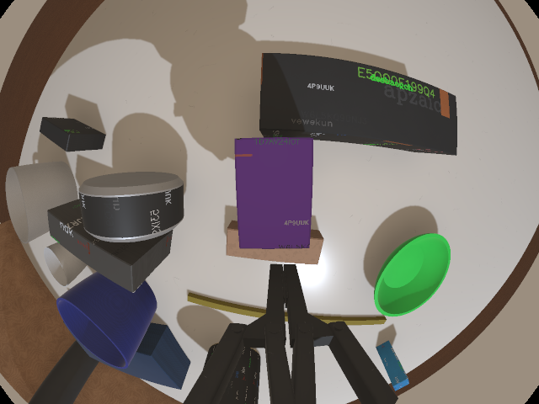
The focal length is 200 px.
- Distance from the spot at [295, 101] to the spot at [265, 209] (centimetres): 6 cm
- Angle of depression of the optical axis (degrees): 76°
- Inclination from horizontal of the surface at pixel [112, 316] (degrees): 88°
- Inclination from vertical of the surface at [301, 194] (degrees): 90°
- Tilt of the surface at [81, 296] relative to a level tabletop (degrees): 88°
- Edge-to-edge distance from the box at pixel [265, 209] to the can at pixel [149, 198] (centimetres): 5 cm
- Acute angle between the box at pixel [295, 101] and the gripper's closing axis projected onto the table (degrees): 0°
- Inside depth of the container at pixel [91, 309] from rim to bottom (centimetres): 9 cm
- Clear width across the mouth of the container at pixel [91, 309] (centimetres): 10 cm
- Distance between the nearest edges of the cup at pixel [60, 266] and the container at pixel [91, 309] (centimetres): 2 cm
